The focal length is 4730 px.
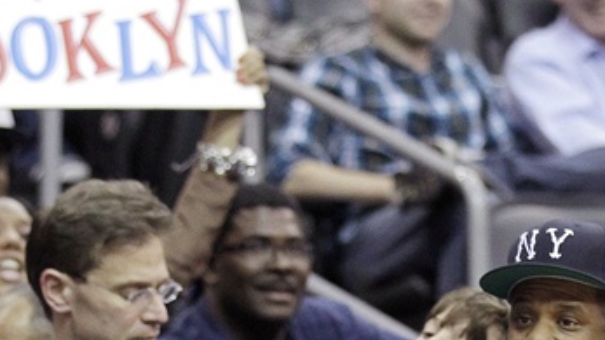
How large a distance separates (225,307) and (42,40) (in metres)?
1.03

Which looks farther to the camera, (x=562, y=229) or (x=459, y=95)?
(x=459, y=95)

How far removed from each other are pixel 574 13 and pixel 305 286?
400 cm

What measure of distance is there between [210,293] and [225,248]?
0.13 metres

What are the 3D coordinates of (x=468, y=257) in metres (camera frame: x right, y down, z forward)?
(0.50, 0.26, 14.25)

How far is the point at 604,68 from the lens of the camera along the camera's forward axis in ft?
55.1

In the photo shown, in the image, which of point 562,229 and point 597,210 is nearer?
point 562,229

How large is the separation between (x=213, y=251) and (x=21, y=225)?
2.80ft

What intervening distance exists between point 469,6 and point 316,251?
2.71m

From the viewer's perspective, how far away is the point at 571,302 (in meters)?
9.04

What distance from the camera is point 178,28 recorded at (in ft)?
40.3

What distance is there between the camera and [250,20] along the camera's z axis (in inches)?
637

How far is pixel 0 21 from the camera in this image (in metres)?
12.1

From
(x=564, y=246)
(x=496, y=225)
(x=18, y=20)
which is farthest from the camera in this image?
(x=496, y=225)

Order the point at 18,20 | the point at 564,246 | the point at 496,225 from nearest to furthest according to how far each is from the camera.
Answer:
1. the point at 564,246
2. the point at 18,20
3. the point at 496,225

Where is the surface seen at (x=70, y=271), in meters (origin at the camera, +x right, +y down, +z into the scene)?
(-0.49, 0.21, 10.02)

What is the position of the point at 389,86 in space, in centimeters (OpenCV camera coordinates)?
(29, -28, 1584)

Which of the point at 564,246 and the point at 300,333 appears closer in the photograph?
the point at 564,246

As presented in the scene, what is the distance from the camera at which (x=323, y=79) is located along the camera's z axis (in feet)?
51.6

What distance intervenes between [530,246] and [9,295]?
253 cm

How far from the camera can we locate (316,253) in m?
15.5

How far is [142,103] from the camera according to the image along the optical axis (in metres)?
11.9

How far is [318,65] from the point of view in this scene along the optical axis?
51.8 feet
